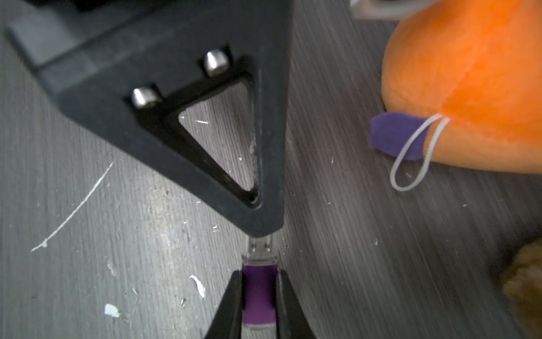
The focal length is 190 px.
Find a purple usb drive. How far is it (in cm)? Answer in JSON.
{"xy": [259, 296], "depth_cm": 8.8}
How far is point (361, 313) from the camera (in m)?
0.124
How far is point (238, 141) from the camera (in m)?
0.148
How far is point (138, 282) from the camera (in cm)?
13.1
